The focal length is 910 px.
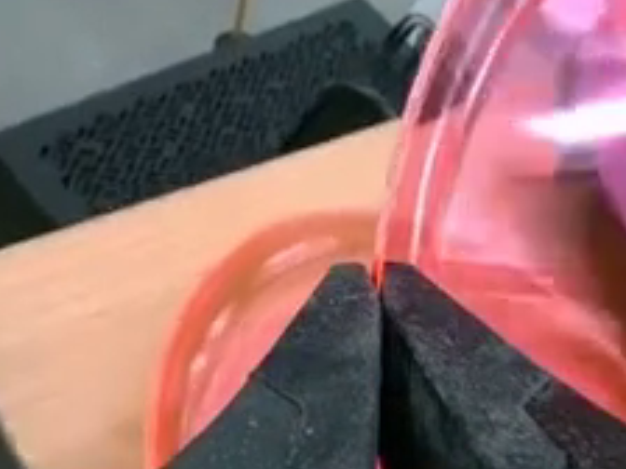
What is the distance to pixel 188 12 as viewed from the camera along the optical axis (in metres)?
1.825

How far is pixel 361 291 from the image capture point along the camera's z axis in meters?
0.099

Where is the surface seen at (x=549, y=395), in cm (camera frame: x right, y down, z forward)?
(1.9, 1.3, 7.5)

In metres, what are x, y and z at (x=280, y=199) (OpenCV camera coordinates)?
(-0.009, -0.010, 0.240)

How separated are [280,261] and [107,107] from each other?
2.032 feet

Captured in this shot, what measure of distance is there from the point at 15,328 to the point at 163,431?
0.036 m

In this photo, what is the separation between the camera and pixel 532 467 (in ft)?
0.208

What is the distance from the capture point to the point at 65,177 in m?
0.737

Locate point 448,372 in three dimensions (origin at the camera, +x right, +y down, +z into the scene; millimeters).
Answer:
(11, 12, 79)

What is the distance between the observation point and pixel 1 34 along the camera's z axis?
1.552 m

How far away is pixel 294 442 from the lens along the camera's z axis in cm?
6.6

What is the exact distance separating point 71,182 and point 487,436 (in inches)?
27.71

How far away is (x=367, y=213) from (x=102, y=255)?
75 millimetres

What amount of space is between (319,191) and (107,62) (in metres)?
1.467

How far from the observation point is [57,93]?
1.534 metres

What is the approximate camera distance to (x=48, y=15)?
163.6 cm

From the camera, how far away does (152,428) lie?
183 mm
